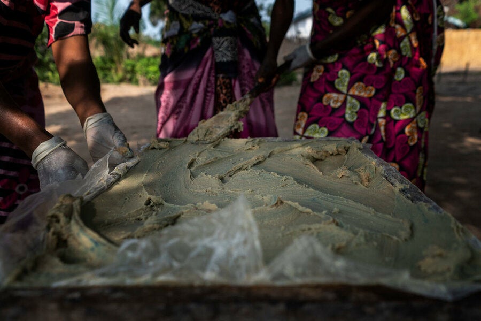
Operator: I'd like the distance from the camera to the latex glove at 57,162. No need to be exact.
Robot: about 1.4 meters
